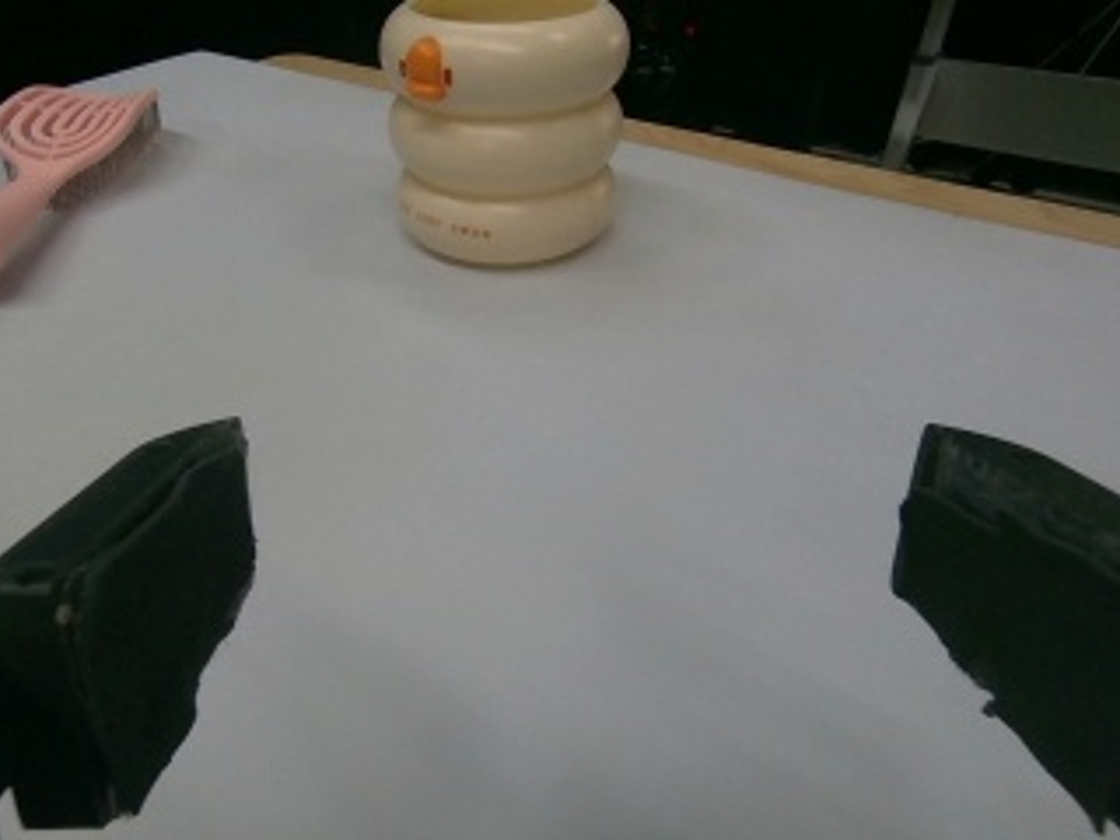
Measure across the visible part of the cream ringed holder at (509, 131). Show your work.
Actual size ≈ 9.5 cm
Opposite edges: (390, 133), (617, 133)
Apparent size = 617 - 390 = 227 px
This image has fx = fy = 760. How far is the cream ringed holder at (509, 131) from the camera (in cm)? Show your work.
Depth = focal length × actual size / apparent size = 760 × 9.5 / 227 = 31.8 cm
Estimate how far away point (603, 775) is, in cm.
16.2
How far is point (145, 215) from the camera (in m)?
0.389
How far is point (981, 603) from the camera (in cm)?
7.4
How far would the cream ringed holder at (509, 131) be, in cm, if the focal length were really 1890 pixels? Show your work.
Depth = focal length × actual size / apparent size = 1890 × 9.5 / 227 = 79.1 cm
